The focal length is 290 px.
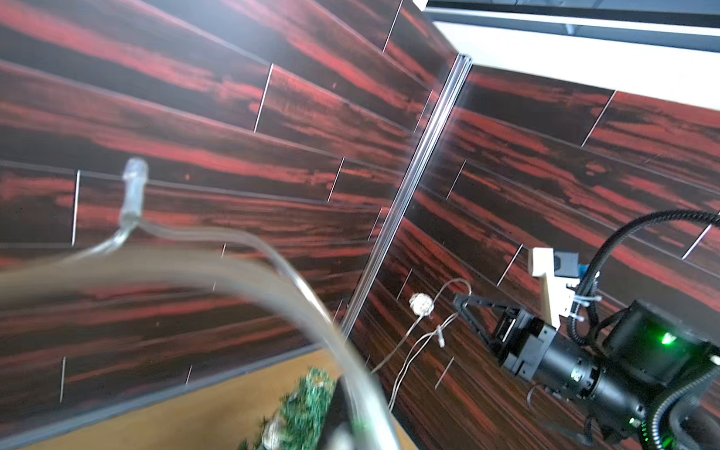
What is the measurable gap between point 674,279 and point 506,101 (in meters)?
0.465

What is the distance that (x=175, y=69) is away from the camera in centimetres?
40.5

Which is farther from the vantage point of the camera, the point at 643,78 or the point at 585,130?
the point at 585,130

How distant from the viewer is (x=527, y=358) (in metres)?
0.301

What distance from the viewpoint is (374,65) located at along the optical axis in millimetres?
634

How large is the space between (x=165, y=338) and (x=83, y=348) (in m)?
0.133

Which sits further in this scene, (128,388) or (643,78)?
(128,388)

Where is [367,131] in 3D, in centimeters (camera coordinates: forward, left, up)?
(71.0, -1.7, 21.2)

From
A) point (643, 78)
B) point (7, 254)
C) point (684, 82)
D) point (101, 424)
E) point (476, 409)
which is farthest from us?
point (476, 409)

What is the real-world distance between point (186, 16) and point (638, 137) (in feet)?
2.589

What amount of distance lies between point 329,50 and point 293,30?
8.1cm

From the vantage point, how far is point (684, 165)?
53.0cm

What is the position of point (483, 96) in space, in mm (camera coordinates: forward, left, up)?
(770, -320, 312)

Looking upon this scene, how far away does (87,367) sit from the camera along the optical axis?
20.80 inches

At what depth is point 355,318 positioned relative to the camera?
1.049m

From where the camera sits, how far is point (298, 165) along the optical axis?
625 millimetres

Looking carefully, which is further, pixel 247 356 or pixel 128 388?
pixel 247 356

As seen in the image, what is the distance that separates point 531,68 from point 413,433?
0.959 m

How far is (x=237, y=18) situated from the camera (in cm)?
42.7

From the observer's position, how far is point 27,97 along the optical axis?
0.326 metres

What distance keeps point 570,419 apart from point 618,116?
58.2 cm

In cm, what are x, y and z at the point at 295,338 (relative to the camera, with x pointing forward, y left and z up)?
(93.0, 20.5, -33.8)

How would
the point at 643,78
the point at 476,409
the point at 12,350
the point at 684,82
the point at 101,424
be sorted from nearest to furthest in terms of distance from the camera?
the point at 12,350
the point at 684,82
the point at 643,78
the point at 101,424
the point at 476,409
